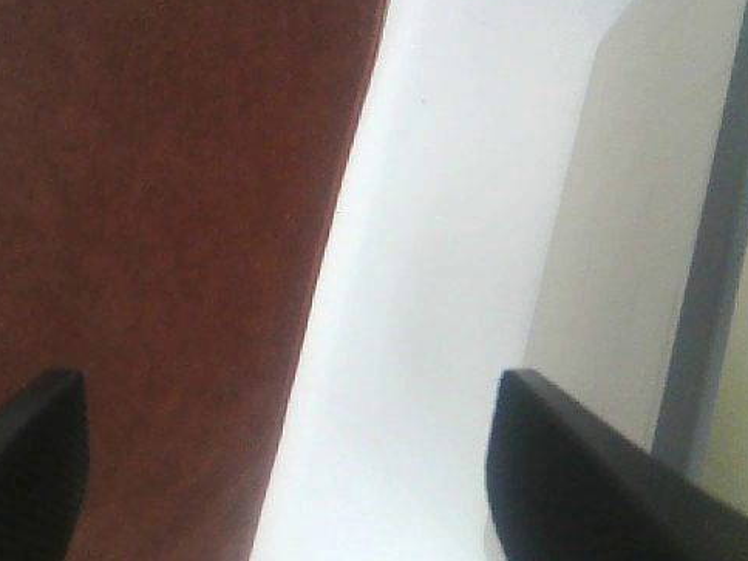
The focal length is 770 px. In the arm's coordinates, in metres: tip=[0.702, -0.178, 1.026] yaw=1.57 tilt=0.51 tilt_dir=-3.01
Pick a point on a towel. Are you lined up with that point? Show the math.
Towel: at (57, 192)
Going straight down, the gripper lands at: (315, 362)
Error right in the image ≈ -0.132 m
Error up in the image ≈ 0.087 m
Image right, in the arm's axes = (cos(yaw), sin(yaw)) = (cos(1.57), sin(1.57)) = (0.001, 1.000)
Image up, in the arm's axes = (-sin(yaw), cos(yaw)) = (-1.000, 0.001)
Move = error right × image right + error up × image up = -0.132 × (0.001, 1.000) + 0.087 × (-1.000, 0.001) = (-0.087, -0.132) m
New position = tip + move = (0.702, -0.178) + (-0.087, -0.132) = (0.615, -0.310) m
Distance to move = √((-0.087)² + (-0.132)²) = 0.158 m
Lined up (within 0.02 m)? 0.158 ≥ 0.02, so no
